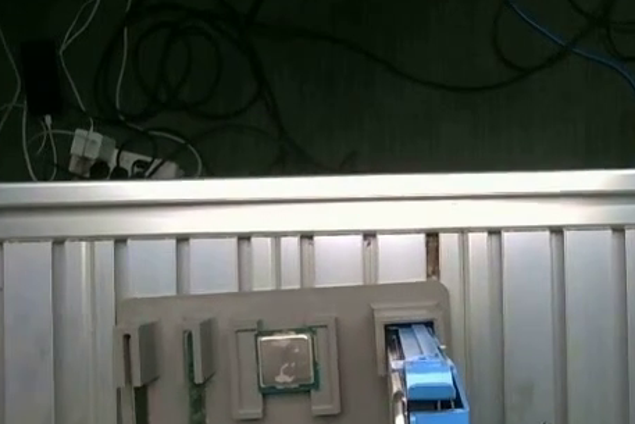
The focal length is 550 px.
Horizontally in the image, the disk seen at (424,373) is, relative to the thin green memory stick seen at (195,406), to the right.
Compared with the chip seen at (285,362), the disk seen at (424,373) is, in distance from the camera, closer.
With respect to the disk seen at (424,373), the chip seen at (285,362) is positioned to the left in the frame.
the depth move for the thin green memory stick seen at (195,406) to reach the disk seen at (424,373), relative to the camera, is closer
